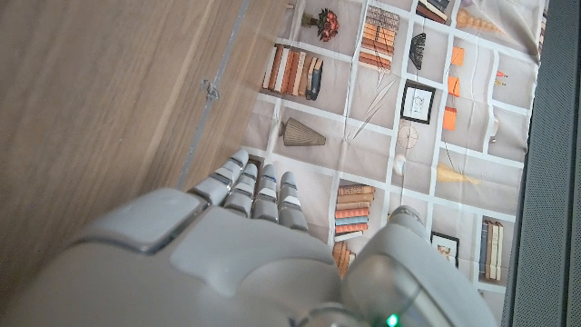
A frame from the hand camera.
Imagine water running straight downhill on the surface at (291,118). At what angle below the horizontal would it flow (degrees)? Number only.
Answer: 88
